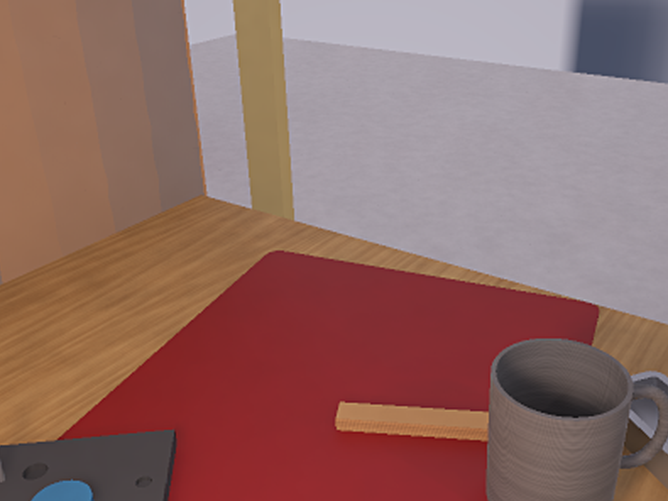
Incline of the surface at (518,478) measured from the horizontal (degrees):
89
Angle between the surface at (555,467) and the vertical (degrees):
1
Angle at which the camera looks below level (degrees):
26
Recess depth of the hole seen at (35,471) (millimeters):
7
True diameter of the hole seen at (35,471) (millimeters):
19
